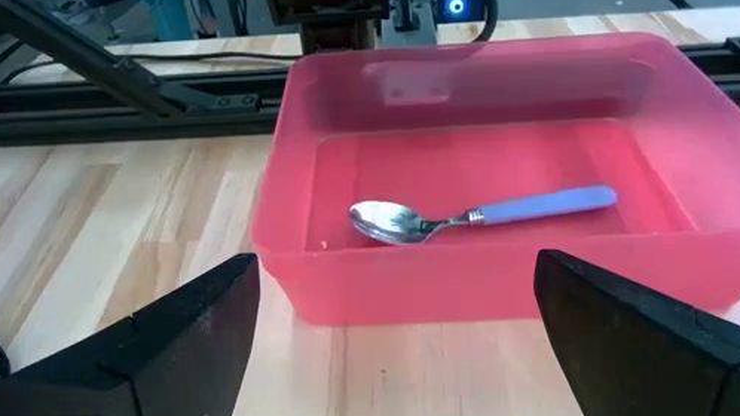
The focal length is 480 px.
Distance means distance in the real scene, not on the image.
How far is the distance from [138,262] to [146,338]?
0.838 ft

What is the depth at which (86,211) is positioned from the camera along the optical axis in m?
0.334

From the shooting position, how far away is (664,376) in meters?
0.074

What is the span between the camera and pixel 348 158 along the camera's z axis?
0.357m

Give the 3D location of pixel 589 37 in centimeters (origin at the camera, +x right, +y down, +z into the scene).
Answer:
(15.0, -11.6, 32.7)

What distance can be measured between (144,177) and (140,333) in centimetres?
32.1

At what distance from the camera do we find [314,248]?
296 millimetres

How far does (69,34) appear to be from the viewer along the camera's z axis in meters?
0.339

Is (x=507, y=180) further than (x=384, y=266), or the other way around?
(x=507, y=180)

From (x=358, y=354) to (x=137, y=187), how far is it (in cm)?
21.4

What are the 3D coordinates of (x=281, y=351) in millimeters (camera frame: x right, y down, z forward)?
(-45, 73, 247)

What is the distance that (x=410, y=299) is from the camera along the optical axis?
232mm

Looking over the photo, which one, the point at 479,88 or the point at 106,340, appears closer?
the point at 106,340

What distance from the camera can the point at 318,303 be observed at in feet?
0.776

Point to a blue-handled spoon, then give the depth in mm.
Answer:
(474, 211), 294 mm

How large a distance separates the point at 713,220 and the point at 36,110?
51.5cm

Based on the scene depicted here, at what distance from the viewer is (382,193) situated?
0.326m
